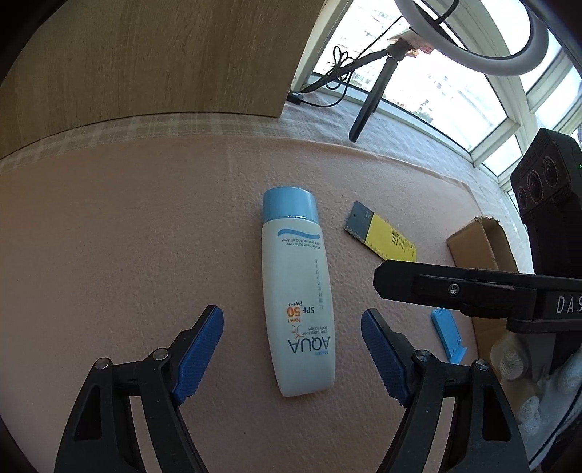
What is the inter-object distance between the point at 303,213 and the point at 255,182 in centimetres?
6.3

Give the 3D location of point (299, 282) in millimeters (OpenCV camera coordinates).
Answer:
(4, 20, 132)

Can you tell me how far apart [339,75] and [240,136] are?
21.9 cm

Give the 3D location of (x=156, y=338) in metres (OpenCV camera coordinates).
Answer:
(-0.082, 0.055, 0.110)

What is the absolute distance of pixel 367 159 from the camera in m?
0.279

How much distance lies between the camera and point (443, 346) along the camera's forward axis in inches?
7.35

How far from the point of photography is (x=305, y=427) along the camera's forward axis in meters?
0.115

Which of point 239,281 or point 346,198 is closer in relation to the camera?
point 239,281

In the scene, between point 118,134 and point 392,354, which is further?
point 118,134

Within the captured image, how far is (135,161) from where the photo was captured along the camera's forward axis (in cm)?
15.4

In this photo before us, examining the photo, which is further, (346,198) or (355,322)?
(346,198)

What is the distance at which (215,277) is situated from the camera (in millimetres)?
142

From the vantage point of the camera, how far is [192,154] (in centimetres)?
17.9

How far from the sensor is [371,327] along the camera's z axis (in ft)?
0.327

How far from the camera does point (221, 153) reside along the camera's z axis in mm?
190

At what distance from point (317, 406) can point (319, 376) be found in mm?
33

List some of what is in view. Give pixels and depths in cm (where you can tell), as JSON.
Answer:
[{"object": "open brown cardboard box", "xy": [480, 247], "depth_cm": 21.7}, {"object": "pale wood-grain panel", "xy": [145, 62]}, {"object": "pink felt mat", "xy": [127, 237], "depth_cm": 12.8}, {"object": "light-blue cap", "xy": [290, 205], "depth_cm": 15.5}]

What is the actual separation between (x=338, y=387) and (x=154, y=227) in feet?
0.574
